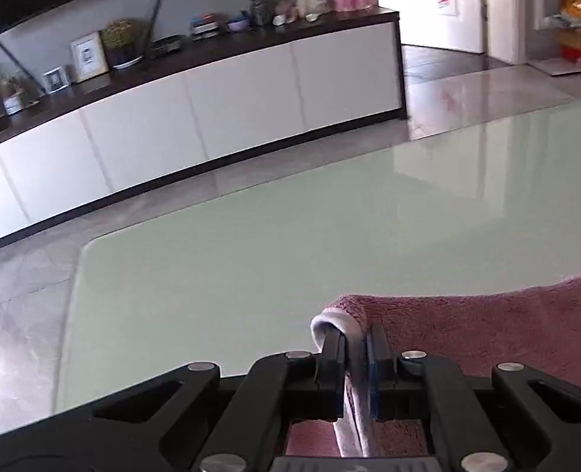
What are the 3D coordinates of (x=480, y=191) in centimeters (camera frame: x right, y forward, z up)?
(18.8, 41.6, 4.5)

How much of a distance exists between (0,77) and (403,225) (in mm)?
1803

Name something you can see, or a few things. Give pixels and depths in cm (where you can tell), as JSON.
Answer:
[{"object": "white TV cabinet", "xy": [161, 140], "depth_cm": 149.4}, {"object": "towel", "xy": [518, 330]}]

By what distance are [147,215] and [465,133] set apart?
3.956 feet

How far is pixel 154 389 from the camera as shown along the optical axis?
8.8 centimetres

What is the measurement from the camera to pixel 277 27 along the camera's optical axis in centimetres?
150.6

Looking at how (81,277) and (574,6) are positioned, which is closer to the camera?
(81,277)

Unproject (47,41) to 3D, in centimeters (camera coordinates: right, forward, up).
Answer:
(-98.4, 145.5, 74.4)

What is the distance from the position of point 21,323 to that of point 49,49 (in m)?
1.03

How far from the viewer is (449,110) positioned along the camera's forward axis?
170.3 centimetres

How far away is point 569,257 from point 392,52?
4.492 feet

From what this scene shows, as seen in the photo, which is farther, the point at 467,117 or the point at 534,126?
the point at 467,117

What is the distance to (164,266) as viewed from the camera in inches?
16.64

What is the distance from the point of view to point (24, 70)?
4.882 feet

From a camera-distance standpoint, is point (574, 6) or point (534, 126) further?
point (574, 6)

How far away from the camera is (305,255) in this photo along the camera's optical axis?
0.39m

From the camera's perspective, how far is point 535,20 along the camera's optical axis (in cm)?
188.3

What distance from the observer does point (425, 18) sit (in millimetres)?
2375
